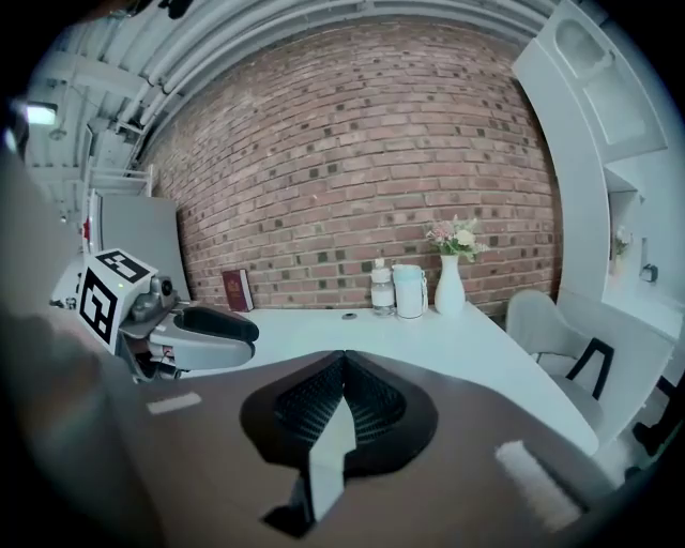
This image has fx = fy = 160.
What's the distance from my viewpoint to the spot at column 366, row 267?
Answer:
628 mm, roughly.
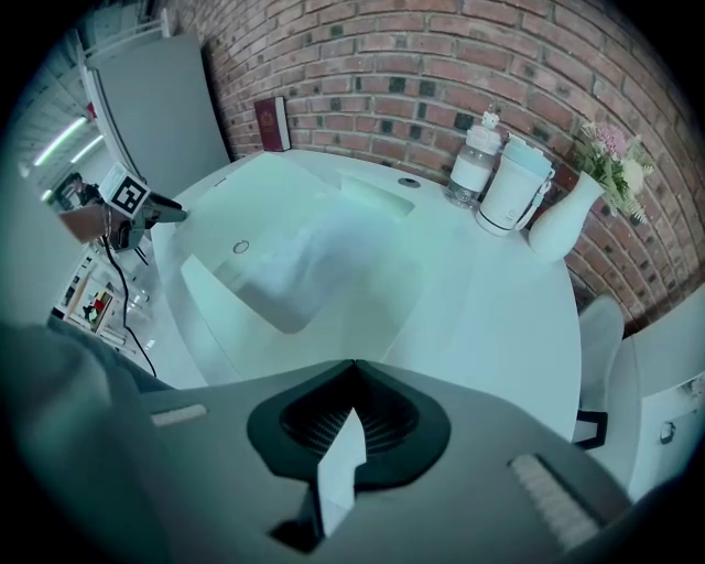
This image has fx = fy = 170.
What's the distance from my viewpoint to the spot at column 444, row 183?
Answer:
390 mm, roughly.
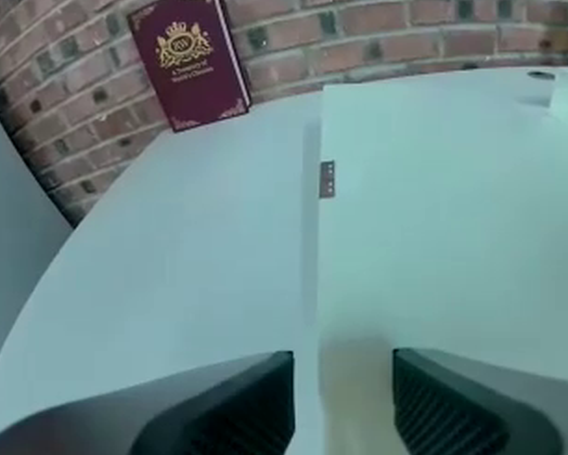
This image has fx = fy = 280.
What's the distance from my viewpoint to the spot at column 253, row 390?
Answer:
75 mm, roughly.
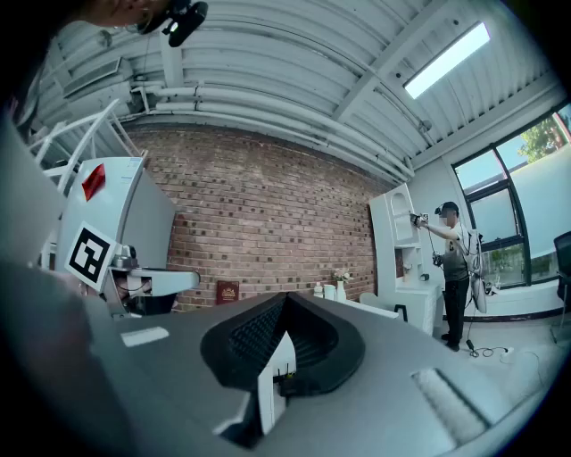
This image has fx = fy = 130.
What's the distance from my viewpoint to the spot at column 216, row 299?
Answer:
867 mm, roughly.
